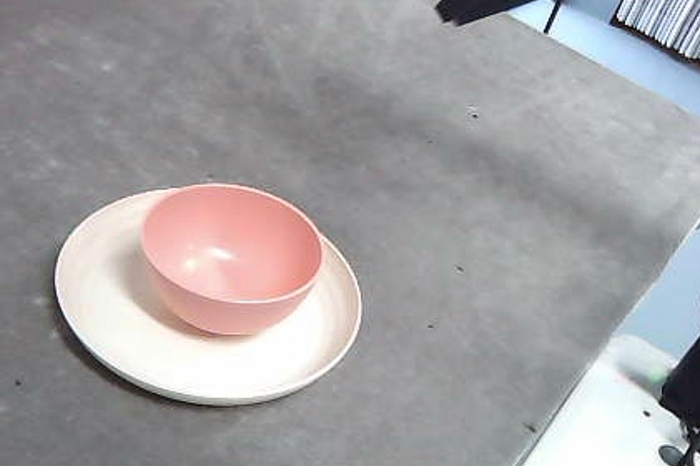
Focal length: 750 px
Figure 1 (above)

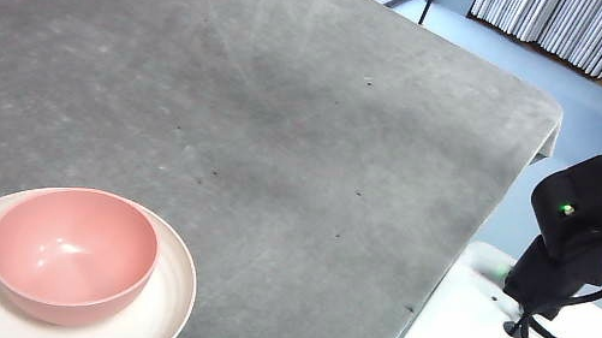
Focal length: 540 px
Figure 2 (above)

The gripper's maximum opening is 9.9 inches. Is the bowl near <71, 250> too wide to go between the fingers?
no
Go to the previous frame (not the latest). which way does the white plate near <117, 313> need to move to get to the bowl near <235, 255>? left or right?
right
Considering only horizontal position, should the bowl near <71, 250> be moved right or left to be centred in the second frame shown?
right
